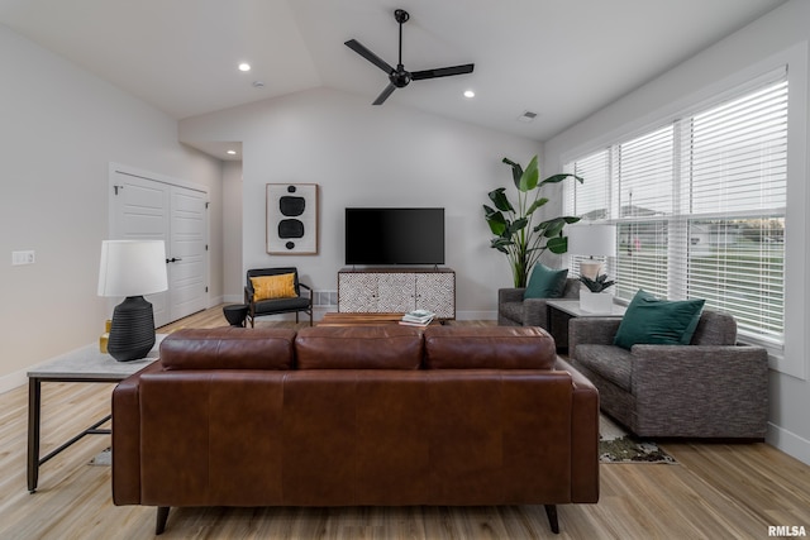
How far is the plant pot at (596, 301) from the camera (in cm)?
341.8
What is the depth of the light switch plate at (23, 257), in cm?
325.4
